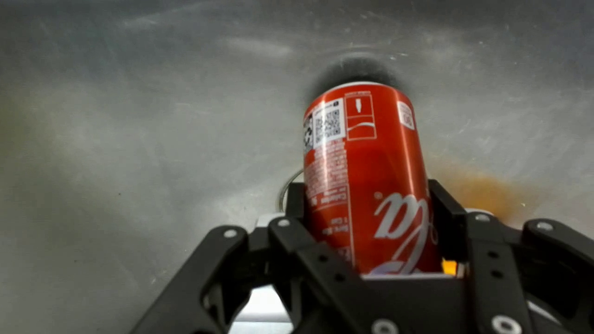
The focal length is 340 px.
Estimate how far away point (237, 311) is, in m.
0.116
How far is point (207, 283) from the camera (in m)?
0.093
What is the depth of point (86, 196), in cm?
21.9
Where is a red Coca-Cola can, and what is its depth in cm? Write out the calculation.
Position in the image: (364, 157)
Edge pixels: (305, 192), (425, 172)
Span in the image = sqrt((425 - 305)**2 + (192 - 172)**2) = 122 px
True span ~ 5.1 cm
Distance = focal length * true span / span in the image = 340 * 5.1 / 122 = 14.2 cm
